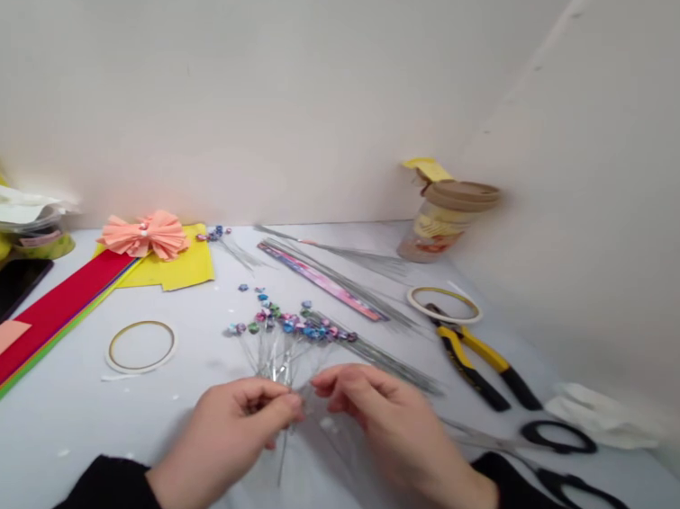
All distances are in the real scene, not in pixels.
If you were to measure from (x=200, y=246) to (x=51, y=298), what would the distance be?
0.256 metres

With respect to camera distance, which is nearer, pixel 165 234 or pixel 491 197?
pixel 165 234

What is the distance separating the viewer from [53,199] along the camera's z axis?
0.362m

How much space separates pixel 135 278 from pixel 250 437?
32.9 cm

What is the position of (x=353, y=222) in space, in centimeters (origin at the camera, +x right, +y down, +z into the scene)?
(2.4, -9.5, 67.3)

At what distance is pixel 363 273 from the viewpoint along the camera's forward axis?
0.523 metres

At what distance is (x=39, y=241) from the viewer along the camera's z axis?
0.337m

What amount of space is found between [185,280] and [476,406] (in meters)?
0.395

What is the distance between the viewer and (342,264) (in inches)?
21.05

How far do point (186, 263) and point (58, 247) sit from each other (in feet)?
0.790

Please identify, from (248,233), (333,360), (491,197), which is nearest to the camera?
(333,360)

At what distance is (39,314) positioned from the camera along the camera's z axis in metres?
0.276

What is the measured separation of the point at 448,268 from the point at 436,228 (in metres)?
0.112

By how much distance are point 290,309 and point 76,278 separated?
33.9 cm

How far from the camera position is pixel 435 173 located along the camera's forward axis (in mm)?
533

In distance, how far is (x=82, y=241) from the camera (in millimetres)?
417

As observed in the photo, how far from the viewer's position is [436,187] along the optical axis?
19.25 inches

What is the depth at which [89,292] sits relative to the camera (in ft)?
1.081

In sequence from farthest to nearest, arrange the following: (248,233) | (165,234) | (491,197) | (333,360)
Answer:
(248,233) → (491,197) → (165,234) → (333,360)

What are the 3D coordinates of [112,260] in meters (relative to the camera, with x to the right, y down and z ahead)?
(-0.365, 0.017, 0.378)

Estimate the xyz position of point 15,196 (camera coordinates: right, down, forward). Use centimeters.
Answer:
(-54.8, -13.3, 32.9)

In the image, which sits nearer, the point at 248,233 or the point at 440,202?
the point at 440,202
